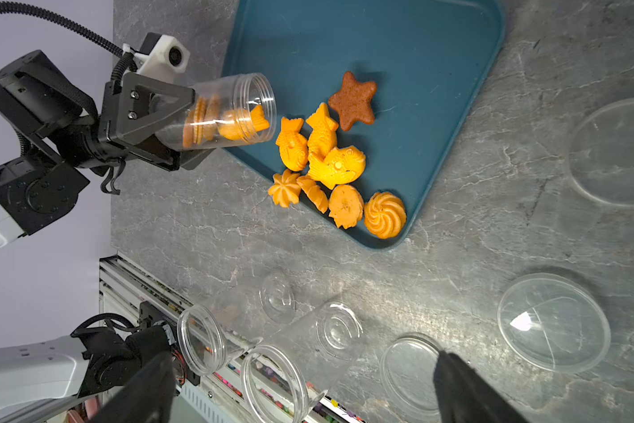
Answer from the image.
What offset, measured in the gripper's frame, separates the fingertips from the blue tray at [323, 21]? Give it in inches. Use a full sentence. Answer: The hand-frame displacement from the fingertips to the blue tray at [323, 21] is 0.7 inches to the right, 4.2 inches up and 12.1 inches forward.
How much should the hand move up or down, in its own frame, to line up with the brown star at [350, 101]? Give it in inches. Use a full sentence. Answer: To bring the jaws onto the brown star at [350, 101] vertically in the wrist view, the gripper should travel 1.6 inches up.
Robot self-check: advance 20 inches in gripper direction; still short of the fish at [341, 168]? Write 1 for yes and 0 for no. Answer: 0
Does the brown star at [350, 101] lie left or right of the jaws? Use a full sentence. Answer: For alignment with the brown star at [350, 101], the direction of travel is right.
